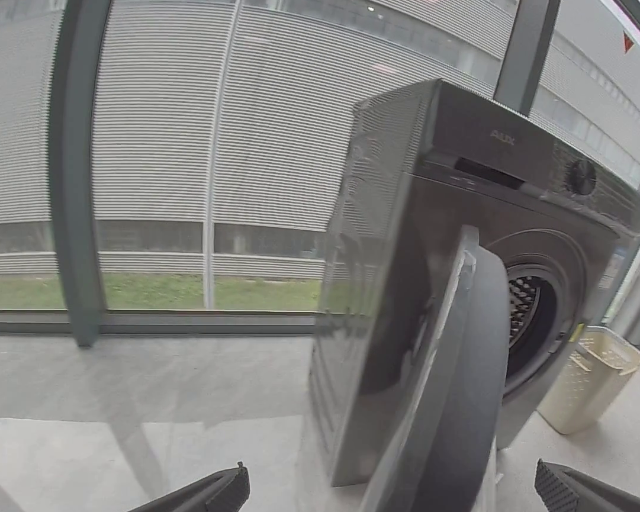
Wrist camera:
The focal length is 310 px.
- Is the point at <634, 276> more than 340cm from where the picture was taken? (Y/N)
- N
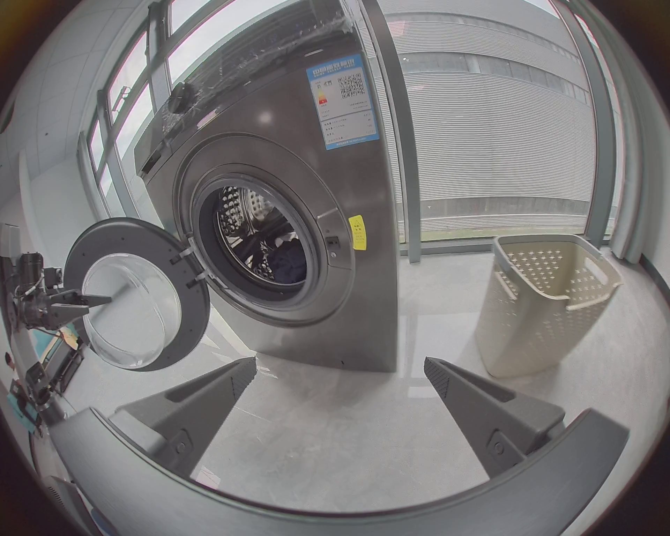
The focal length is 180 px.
- Is the point at <310, 300> more than 20cm from where the picture was taken? (Y/N)
- Y
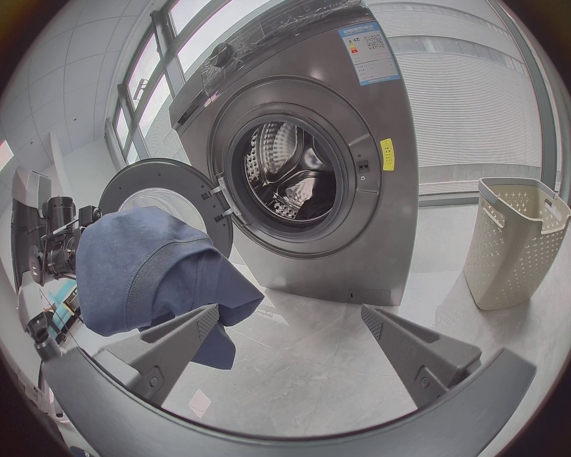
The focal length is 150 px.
- Is the point at <239, 91> more than 61cm from where the picture was taken? (Y/N)
- N
